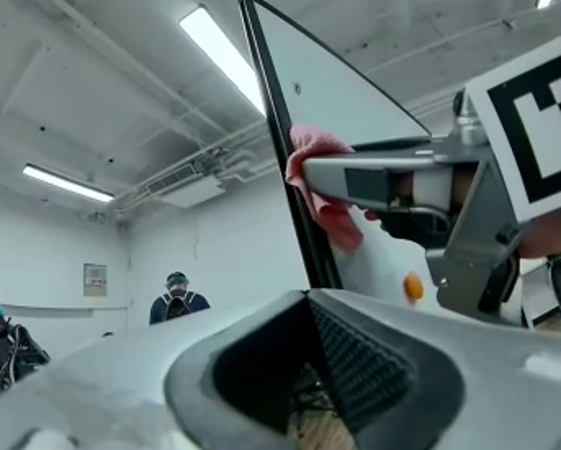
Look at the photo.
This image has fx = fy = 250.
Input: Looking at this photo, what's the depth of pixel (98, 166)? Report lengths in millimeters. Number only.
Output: 3043
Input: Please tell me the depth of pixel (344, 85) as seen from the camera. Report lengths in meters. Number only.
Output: 0.357
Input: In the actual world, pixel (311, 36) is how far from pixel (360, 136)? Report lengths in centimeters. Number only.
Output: 22.9
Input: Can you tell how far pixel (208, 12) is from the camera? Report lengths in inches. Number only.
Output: 42.1
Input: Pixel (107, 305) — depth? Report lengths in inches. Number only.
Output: 150.8
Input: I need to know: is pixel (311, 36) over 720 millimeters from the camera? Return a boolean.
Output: false
